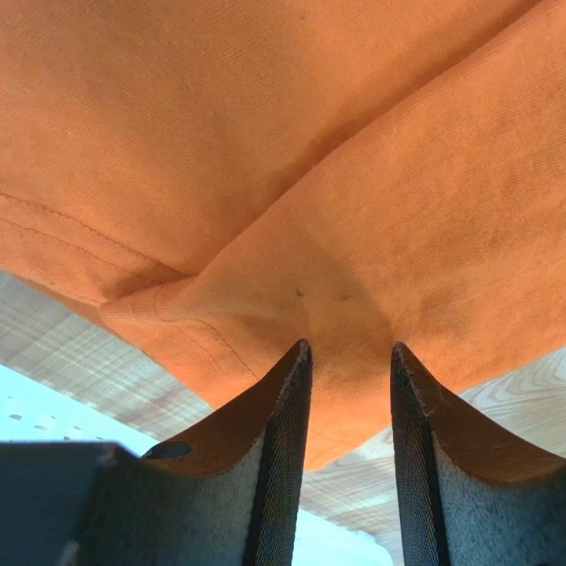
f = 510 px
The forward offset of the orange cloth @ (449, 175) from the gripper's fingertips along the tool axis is 1.5 cm.
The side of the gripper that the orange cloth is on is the right.
